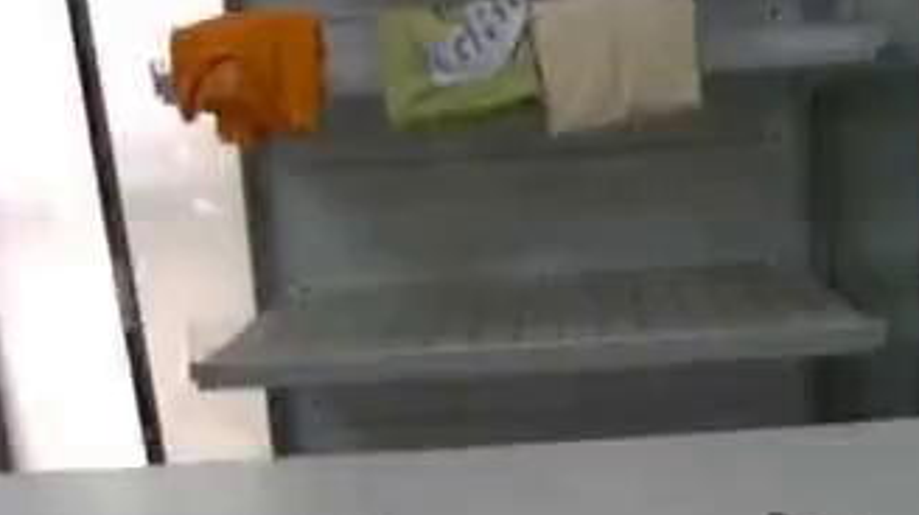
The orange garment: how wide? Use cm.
approx. 18.1 centimetres
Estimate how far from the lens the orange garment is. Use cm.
approx. 107.5 centimetres
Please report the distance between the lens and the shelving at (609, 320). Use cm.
approx. 124.6 centimetres
